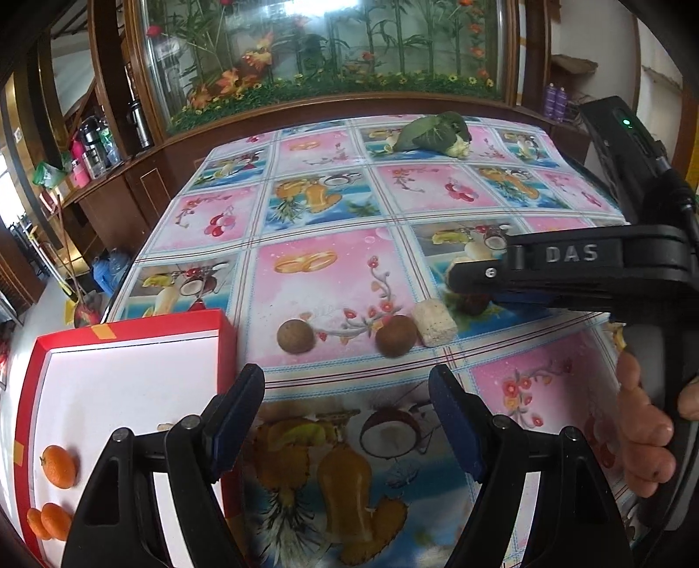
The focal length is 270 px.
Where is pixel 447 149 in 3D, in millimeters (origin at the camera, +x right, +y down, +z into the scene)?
(158, -229, 357)

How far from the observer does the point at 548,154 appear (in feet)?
1.320

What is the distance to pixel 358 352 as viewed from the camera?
0.170 metres

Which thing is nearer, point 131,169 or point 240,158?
point 240,158

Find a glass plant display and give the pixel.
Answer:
[328,53]

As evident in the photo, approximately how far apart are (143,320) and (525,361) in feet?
0.887

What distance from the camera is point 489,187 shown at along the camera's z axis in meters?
0.300

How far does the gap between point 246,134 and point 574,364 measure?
1.302m

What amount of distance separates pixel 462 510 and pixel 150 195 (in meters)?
1.532

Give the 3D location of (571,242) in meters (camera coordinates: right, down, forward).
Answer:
(0.078, -0.018, 0.068)

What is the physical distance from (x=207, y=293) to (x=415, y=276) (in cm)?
17.7

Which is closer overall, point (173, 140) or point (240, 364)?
point (240, 364)

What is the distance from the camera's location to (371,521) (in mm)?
102

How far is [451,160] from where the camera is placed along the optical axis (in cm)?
35.9

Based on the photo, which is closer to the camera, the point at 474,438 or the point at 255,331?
the point at 474,438

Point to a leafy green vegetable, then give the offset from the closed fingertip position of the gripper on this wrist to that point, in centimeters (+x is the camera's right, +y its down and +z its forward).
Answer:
(433, 131), offset (13.6, -29.3, 22.2)

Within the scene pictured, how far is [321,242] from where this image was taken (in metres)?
0.242

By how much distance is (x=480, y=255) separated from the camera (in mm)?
218

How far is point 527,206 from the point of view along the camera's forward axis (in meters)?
0.270

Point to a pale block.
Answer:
[435, 323]

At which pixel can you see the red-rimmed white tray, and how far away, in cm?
[127, 332], 15.8 cm
